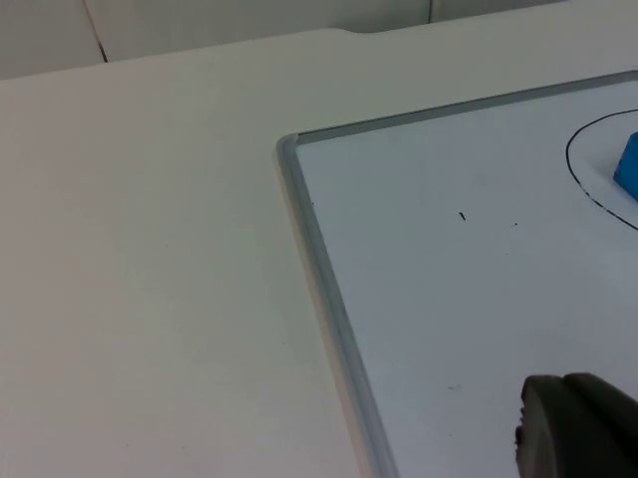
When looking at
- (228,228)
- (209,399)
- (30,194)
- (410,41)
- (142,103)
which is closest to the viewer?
(209,399)

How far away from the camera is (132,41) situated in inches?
28.53

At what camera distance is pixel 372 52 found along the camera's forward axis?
2.292 feet

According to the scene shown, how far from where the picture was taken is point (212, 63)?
27.54 inches

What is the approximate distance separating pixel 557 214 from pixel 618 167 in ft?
0.229

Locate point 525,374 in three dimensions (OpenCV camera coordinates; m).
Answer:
(0.140, 0.086, 0.424)

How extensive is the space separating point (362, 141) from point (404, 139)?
0.041 metres

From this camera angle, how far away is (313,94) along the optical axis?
652 mm

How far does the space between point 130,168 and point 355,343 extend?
0.950 ft

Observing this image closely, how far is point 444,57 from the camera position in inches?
26.96

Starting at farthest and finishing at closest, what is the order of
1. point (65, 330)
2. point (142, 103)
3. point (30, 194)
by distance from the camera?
point (142, 103) → point (30, 194) → point (65, 330)

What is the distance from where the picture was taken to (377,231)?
51.8cm

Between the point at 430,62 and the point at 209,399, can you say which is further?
the point at 430,62

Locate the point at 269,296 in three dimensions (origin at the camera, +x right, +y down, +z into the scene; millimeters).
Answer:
(-42, 37, 480)

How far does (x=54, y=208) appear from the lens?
1.820 feet

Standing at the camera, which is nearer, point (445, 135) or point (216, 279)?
point (216, 279)

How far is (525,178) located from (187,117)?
0.341 m

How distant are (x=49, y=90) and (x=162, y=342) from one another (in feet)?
1.237

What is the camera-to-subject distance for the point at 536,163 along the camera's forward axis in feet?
1.841

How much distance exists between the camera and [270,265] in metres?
0.500

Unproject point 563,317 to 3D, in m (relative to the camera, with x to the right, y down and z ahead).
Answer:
(0.177, 0.050, 0.453)

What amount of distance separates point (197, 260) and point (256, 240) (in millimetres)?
52
